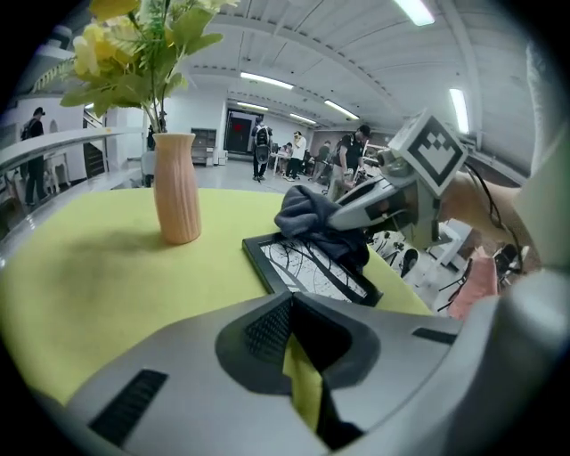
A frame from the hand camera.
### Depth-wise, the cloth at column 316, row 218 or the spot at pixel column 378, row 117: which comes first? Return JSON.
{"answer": "cloth at column 316, row 218"}

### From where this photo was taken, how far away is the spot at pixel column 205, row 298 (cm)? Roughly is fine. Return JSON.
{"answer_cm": 10}

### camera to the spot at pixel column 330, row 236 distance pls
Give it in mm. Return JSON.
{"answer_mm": 189}

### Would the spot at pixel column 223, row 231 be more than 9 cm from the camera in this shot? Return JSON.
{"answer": true}

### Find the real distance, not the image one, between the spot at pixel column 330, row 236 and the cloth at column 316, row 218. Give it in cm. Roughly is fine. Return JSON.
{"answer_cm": 3}

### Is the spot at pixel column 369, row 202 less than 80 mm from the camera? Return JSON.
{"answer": false}

